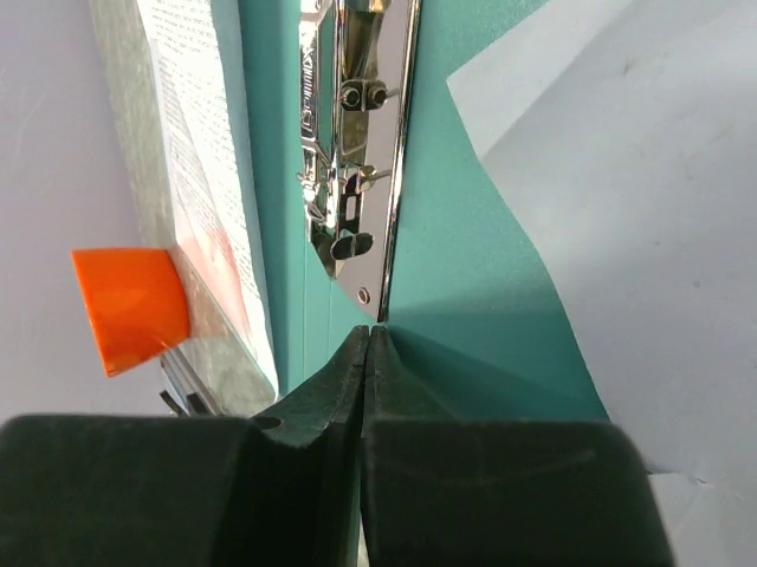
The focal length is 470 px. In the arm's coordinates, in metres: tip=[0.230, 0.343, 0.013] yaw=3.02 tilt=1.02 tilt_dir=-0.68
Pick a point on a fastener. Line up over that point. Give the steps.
Fastener: pixel (349, 177)
Where the gripper would land: (377, 336)
Offset right in the picture ~ 0.003 m
Offset up in the picture ~ 0.052 m
Picture right, in the arm's axes = (cos(yaw), sin(yaw)) = (cos(3.02), sin(3.02)) = (-0.993, 0.121)
Picture up, in the arm's axes = (-sin(yaw), cos(yaw)) = (-0.121, -0.993)
Move = offset right * picture right + offset up * picture up = 0.003 * (-0.993, 0.121) + 0.052 * (-0.121, -0.993) = (-0.009, -0.051) m
Goal = tip + move = (0.230, 0.343) + (-0.009, -0.051) = (0.221, 0.292) m
Length of the move = sqrt((-0.009)**2 + (-0.051)**2) = 0.052 m
Lined up already (within 0.02 m)? 0.052 >= 0.02, so no
